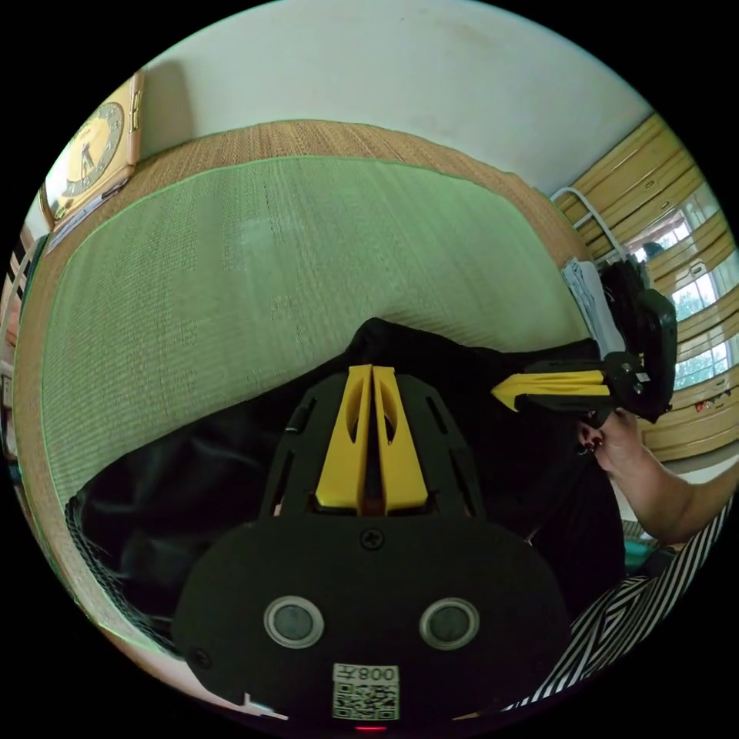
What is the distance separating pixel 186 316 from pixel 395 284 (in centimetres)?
28.2

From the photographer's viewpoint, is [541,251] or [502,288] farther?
[541,251]

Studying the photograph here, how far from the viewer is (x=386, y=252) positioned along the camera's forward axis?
291 mm

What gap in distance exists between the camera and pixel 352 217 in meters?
0.29

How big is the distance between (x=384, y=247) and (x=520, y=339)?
0.28 metres

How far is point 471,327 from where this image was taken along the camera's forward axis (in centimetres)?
29.6

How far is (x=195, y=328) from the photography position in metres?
0.21

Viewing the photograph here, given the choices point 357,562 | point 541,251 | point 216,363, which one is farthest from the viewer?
point 541,251

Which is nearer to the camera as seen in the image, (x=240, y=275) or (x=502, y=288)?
(x=240, y=275)

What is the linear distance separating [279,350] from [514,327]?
37.1 centimetres

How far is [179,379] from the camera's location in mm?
193

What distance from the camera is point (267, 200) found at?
26.9 cm

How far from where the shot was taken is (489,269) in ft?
1.12

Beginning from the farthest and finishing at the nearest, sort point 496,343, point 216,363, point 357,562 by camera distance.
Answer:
point 496,343, point 216,363, point 357,562

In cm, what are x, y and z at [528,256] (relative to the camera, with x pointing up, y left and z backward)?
(31.2, -40.6, -42.0)

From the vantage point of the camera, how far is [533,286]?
38.3 cm

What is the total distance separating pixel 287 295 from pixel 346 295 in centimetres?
7.5

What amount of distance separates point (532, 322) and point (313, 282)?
39.9cm

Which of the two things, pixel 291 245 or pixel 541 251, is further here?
pixel 541 251

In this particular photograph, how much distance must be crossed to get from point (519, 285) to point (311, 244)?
404 mm

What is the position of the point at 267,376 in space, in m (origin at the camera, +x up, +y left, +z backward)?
(0.001, 0.118, -0.227)

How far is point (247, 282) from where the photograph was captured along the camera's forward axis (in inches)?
9.41

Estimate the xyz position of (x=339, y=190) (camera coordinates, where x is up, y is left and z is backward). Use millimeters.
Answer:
(339, 60, -303)
